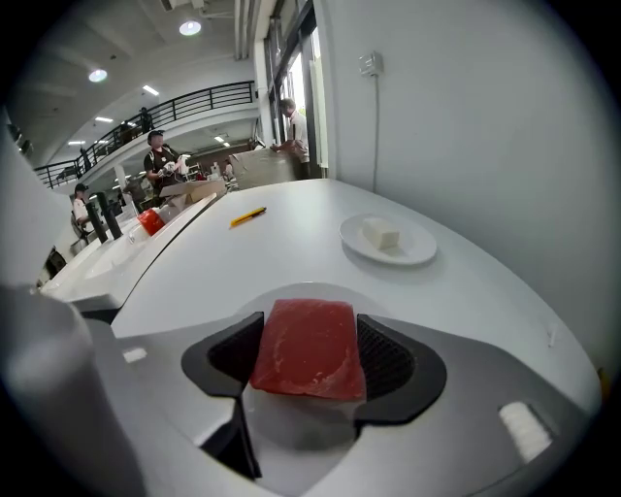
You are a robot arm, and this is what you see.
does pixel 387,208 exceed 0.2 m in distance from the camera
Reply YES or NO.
YES
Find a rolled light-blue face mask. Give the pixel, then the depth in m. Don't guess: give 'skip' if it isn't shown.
skip
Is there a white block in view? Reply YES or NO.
YES
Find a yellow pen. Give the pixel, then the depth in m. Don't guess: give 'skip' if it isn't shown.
249,215, 0.329 m
